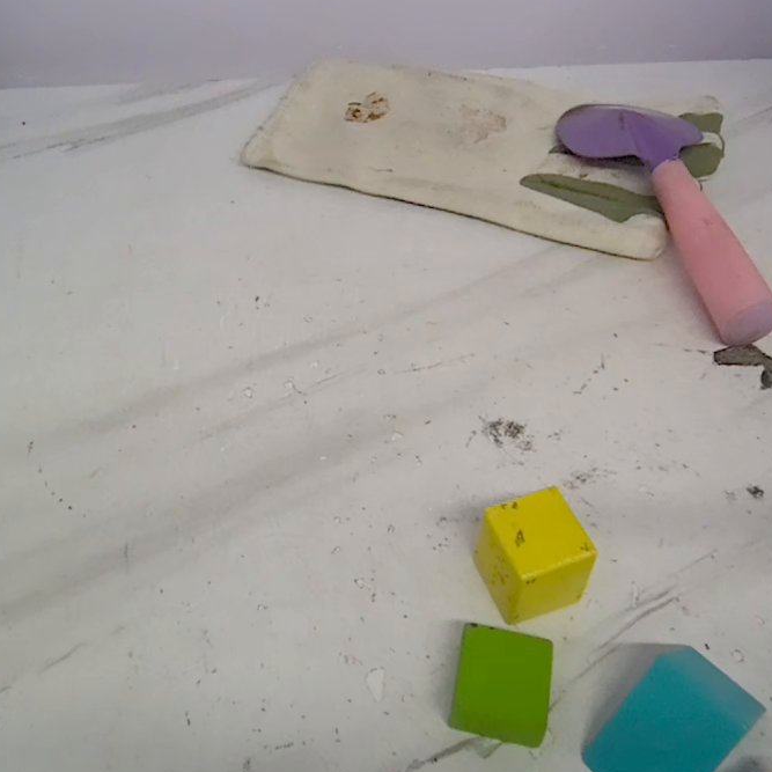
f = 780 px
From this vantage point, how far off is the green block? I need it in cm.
25.5

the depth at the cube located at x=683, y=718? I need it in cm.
23.4

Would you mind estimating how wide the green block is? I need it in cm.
2.9

